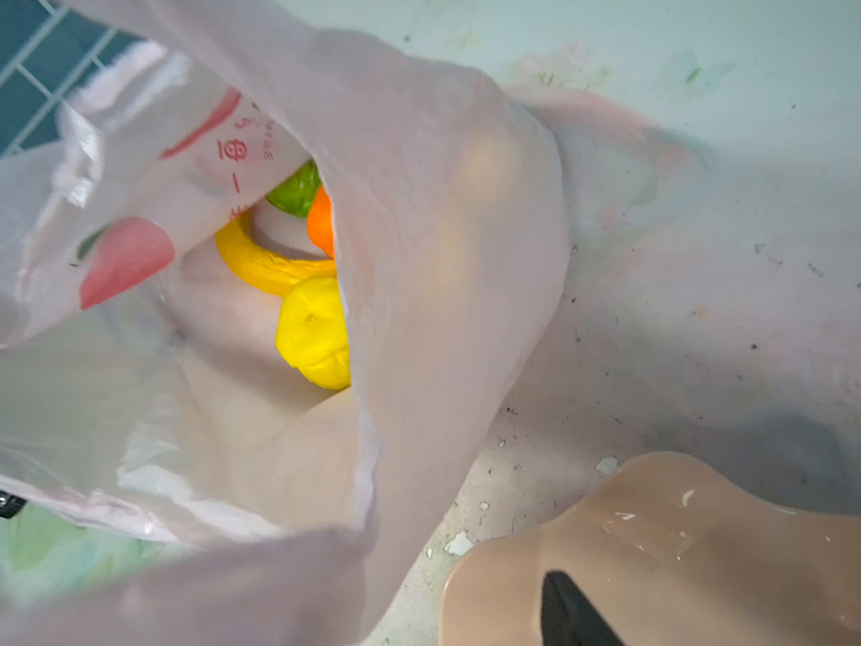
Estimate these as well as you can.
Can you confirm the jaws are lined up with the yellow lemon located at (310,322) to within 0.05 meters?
no
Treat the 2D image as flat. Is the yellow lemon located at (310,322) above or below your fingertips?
above
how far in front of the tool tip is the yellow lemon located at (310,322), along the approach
0.184 meters
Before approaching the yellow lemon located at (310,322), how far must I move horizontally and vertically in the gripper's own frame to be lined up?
0.059 meters left, 0.029 meters down
